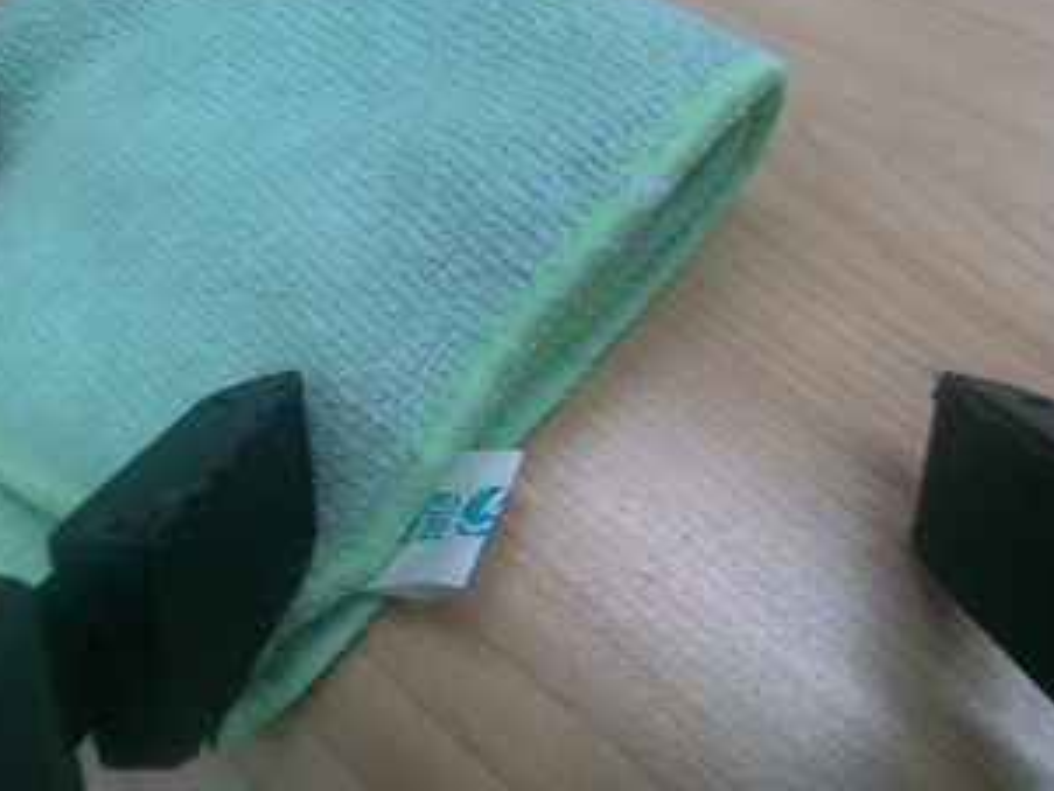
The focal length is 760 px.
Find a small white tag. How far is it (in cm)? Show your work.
Location: (421, 575)
Endpoints: (409, 596), (506, 454)
Size in the image = √((506 − 409)² + (596 − 454)²) = 172 px
Real size ≈ 2.0 cm
Depth = focal length × real size / size in the image = 760 × 2.0 / 172 = 8.8 cm
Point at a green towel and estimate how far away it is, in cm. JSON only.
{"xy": [365, 169], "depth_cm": 9.7}
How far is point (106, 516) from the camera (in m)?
0.06
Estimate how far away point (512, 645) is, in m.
0.10
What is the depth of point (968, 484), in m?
0.08
